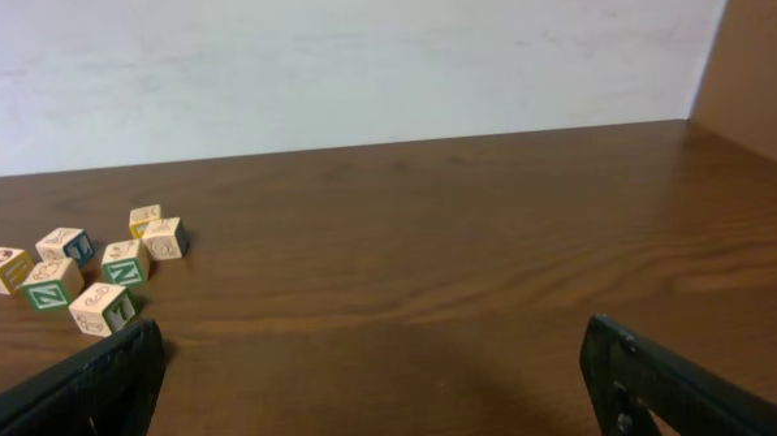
If the arm on the image's left takes whichever of the two is further left, which does it take, the animal block at (1, 268) or the pale block at (126, 264)?
The animal block
In the camera's image, would moving the pale block at (126, 264) straight to the left head it toward the animal block at (1, 268)?
Yes
